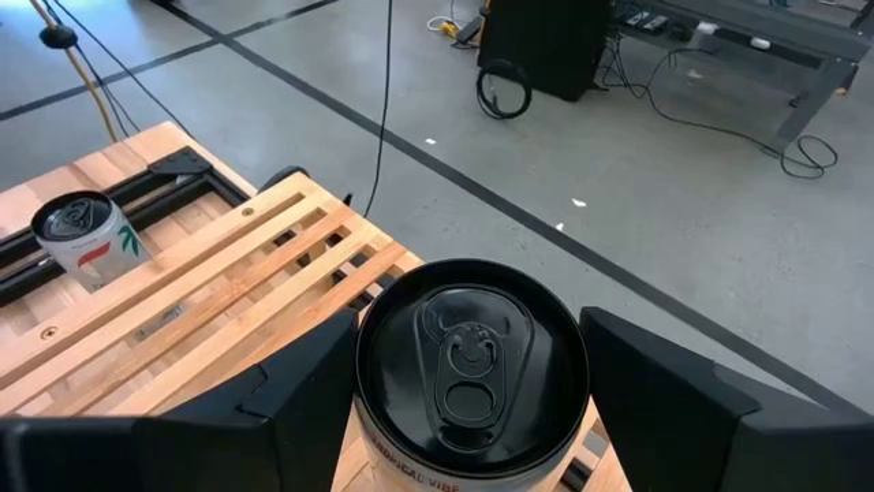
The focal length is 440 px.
<question>If you set aside whichever of the red-and-silver can at pixel (86,234) and the black-topped can at pixel (471,397) is farther from the camera, is the red-and-silver can at pixel (86,234) what remains?</question>
<answer>no</answer>
<question>Towing the black-topped can at pixel (471,397) and the red-and-silver can at pixel (86,234) away from the lens together, is the red-and-silver can at pixel (86,234) the trailing one?</question>
<answer>no</answer>
<question>If the goal is to get the red-and-silver can at pixel (86,234) farther from the photo's vertical midline, should I tap its right or left side?</question>
<answer>right</answer>
